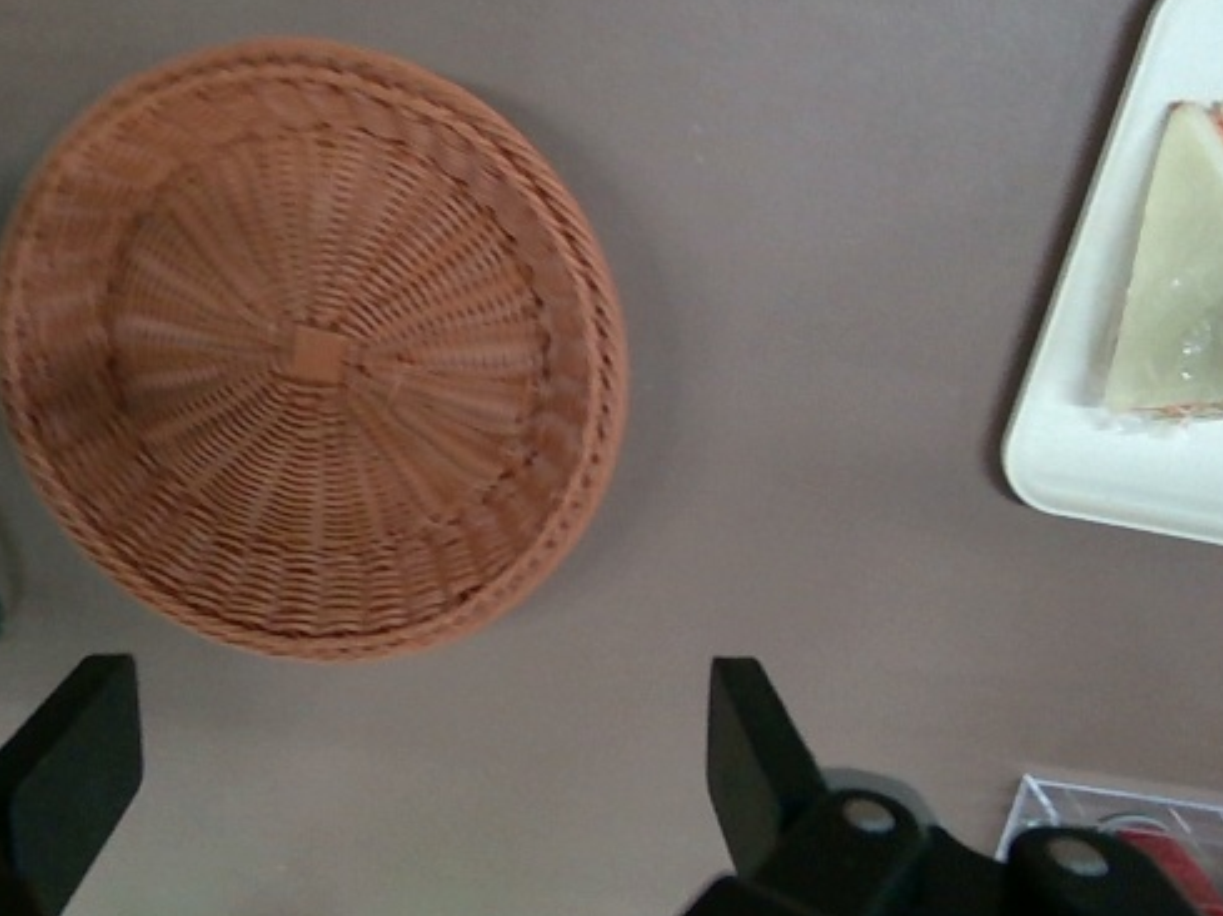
- Determine whether the round basket is narrower than 50 cm. True or false?
- True.
- What's the range from the camera to the round basket? Answer in a sentence.
- The distance between the lens and the round basket is 47.5 cm.
